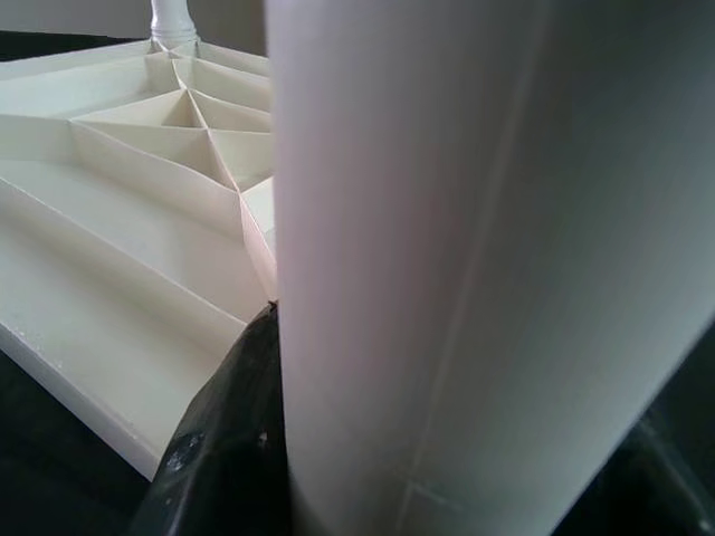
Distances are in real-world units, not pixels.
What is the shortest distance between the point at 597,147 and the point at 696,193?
1.1 cm

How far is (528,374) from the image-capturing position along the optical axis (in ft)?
0.171

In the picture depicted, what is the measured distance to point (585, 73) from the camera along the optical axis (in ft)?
0.123

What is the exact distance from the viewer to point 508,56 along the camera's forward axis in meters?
0.038

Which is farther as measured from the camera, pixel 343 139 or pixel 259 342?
pixel 259 342

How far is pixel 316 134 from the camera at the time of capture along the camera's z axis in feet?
0.168

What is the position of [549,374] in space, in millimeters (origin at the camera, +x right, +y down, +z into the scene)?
(22, 13, 52)

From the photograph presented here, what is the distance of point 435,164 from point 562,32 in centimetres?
1.5

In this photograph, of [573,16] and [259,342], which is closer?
[573,16]

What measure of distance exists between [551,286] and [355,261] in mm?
21

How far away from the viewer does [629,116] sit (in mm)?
39

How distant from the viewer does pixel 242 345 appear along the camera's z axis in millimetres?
72

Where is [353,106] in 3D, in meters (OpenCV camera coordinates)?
(0.000, -0.016, 0.047)

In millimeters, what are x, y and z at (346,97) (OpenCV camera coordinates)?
(-1, -17, 47)

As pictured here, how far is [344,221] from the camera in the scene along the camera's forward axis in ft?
0.171

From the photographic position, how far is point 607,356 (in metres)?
0.051

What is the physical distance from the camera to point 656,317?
0.163 feet

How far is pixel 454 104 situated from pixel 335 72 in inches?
0.52

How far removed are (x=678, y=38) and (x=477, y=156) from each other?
18 millimetres

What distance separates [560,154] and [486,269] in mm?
13
